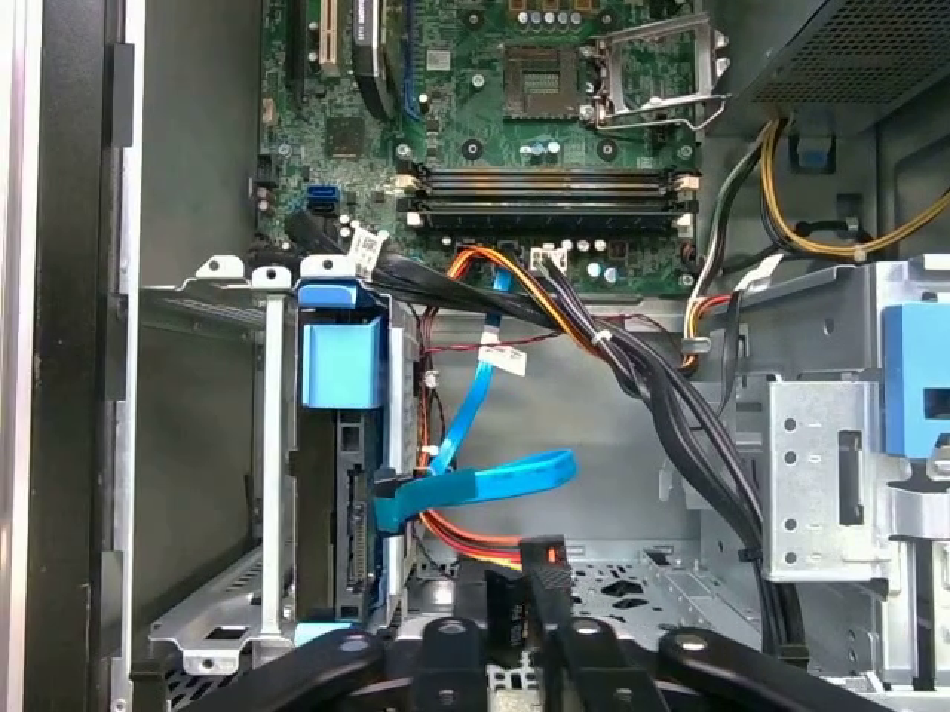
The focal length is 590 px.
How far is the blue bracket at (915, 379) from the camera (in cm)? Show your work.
Real size ≈ 4.5 cm
Edge pixels: (915, 303), (915, 457)
Size in the image = 457 - 303 = 154 px
Depth = focal length × real size / size in the image = 590 × 4.5 / 154 = 17.2 cm
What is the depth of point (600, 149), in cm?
32.6
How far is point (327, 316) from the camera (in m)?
0.188
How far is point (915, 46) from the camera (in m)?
0.246
